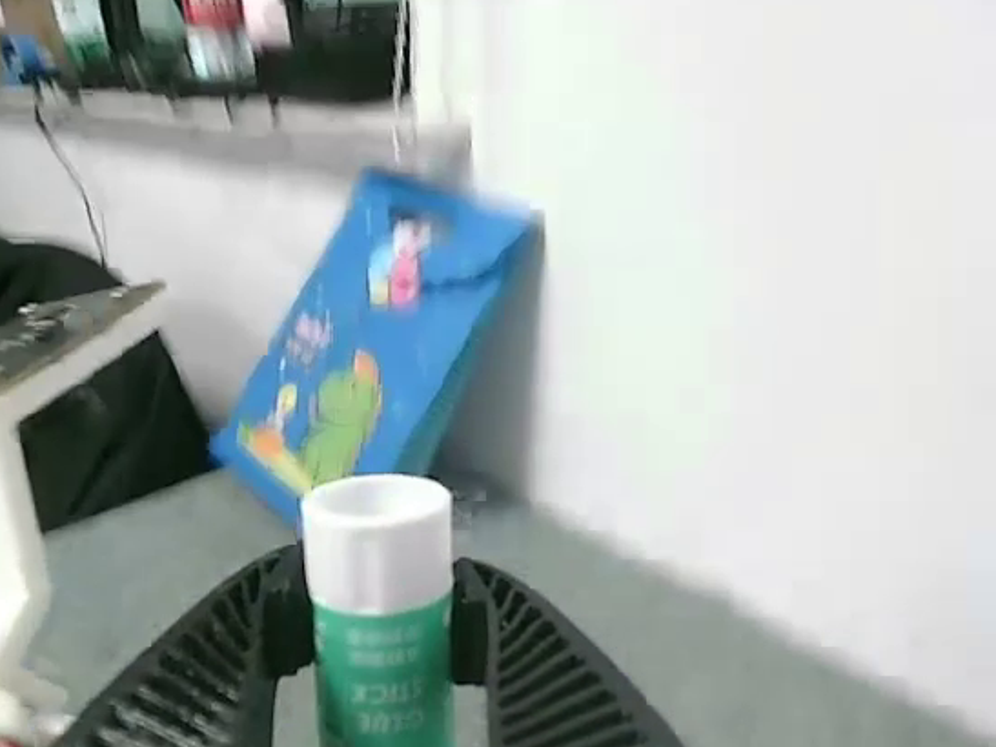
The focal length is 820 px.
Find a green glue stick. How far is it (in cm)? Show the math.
Pixel: (379, 653)
Edges: (315, 664), (450, 661)
Apparent span = √((450 − 315)² + (664 − 661)²) = 135 px
True span ≈ 2.0 cm
Distance from the camera = focal length × true span ÷ apparent span = 820 × 2.0 ÷ 135 = 12.1 cm
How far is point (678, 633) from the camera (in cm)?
50.4
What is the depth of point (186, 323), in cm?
111.6
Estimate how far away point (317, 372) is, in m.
0.66
